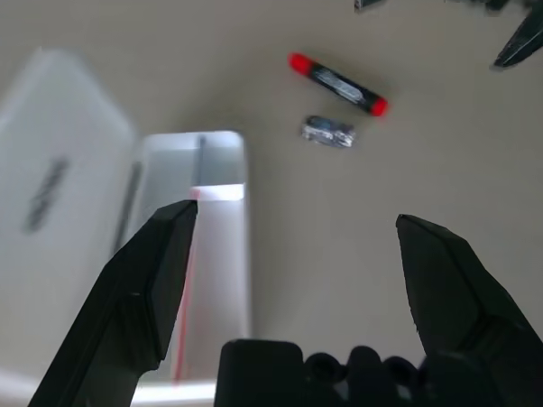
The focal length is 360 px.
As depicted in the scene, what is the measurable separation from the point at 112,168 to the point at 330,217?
0.16 m

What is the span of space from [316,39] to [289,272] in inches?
12.33

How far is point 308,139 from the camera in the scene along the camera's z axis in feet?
1.01

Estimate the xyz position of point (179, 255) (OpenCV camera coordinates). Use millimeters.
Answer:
(-27, 15, 102)

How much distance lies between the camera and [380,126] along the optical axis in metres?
0.31

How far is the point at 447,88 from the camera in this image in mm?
344

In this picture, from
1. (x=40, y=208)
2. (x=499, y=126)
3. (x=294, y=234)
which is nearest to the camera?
(x=40, y=208)

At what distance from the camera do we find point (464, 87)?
0.34m

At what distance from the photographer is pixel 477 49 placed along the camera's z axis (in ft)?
1.27

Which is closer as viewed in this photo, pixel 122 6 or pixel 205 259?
pixel 205 259

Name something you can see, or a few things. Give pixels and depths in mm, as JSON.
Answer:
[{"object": "small dark-and-silver clip", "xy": [329, 133], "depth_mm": 297}]

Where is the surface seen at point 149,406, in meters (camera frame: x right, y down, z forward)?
(-0.062, 0.102, 0.177)

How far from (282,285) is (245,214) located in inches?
2.43

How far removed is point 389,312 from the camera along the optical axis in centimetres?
20.2

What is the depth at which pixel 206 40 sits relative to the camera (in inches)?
17.15

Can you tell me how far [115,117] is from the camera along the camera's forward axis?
0.27m

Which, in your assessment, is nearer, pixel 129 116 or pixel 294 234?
pixel 294 234

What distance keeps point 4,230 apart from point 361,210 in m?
0.21
